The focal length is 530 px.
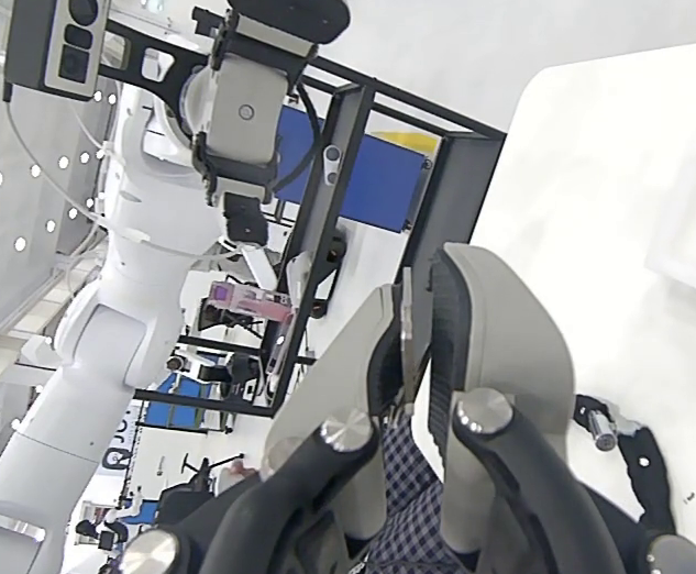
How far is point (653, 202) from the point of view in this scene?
0.478 meters

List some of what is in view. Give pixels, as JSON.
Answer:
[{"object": "thin metal strip", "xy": [409, 320]}]

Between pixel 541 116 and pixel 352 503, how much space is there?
0.715m

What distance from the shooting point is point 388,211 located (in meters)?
2.434

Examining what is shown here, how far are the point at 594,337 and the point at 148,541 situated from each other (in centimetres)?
52.3

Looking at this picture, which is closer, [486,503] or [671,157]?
[486,503]

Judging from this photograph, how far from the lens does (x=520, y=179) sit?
71.1 centimetres

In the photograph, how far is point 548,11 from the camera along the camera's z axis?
6.225ft

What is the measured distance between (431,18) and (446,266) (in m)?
3.408

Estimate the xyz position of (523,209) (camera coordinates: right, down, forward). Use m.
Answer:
(0.231, -0.106, 0.691)

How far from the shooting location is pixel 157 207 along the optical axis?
487 mm

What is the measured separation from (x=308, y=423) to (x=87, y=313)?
0.537 meters

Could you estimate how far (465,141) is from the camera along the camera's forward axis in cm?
137.9

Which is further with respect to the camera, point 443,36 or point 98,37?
point 443,36

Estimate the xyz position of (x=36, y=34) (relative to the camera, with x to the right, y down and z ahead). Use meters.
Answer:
(-0.153, -0.124, 0.274)

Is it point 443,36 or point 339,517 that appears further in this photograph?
point 443,36

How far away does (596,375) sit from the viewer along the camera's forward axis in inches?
19.95

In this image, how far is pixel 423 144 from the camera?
2.613 meters
